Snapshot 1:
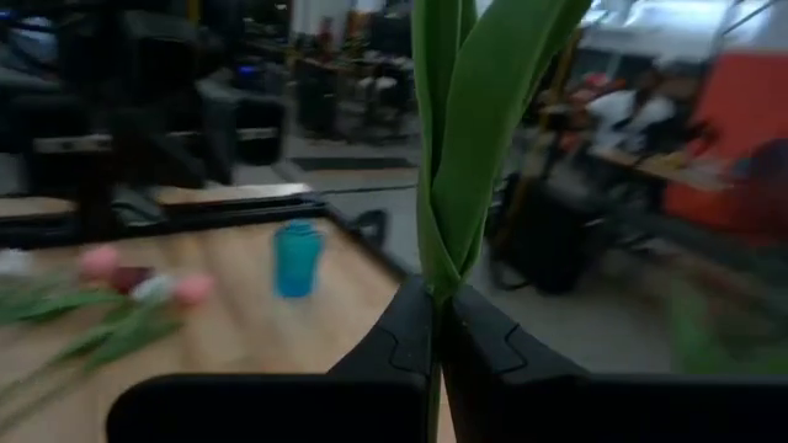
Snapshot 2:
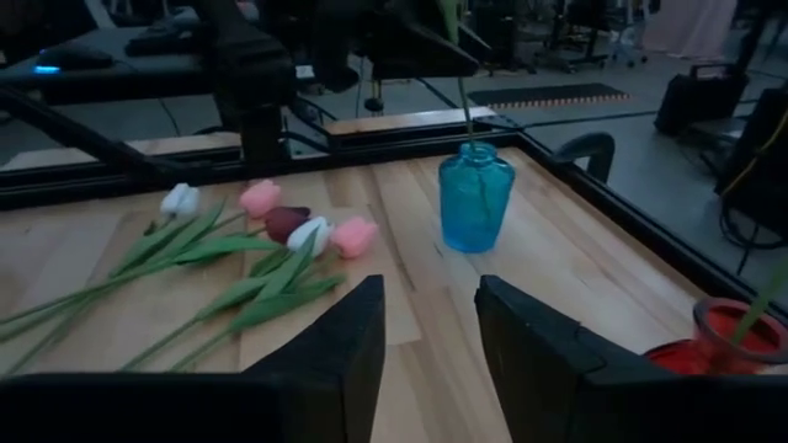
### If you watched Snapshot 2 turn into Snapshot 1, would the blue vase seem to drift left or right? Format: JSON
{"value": "left"}

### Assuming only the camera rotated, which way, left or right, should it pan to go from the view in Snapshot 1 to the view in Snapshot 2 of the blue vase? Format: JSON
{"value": "left"}

